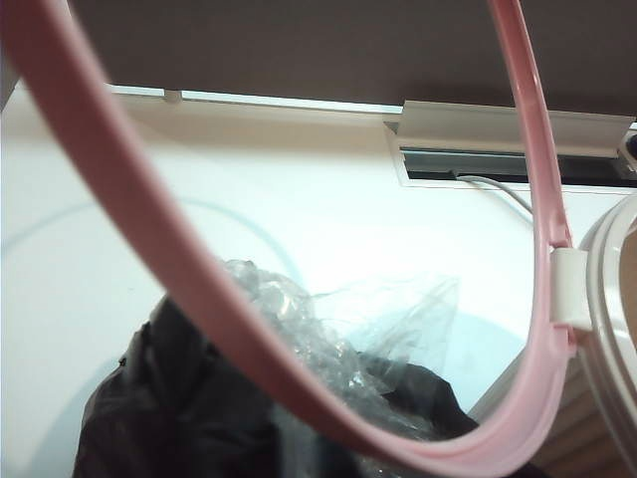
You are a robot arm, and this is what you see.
**Based on this photo, what's the distance between the point at x=506, y=192 and the point at x=614, y=398 in inches?**
19.7 in.

**Based on this photo, what's the distance between the point at x=315, y=152 and the point at x=517, y=385 in inches?**
20.0 in.

**Based on this photo, what's the distance between the point at x=202, y=114 and the point at x=488, y=85 in inches?**
16.5 in.

**how far away is the point at x=315, y=152 from the camera in this shot
Answer in inches.**
24.7 in.

**Please determine whether the point at x=506, y=192 is closer to the camera than the point at x=517, y=385.**
No.

**Determine whether the point at x=614, y=398 is positioned farther from the camera than the point at x=202, y=114.**
No.

**How far is the point at x=317, y=22 from where the picture was taken in inches?**
22.3 in.

**Distance from camera to the point at x=488, y=85: does it exceed 10 in?**
Yes.

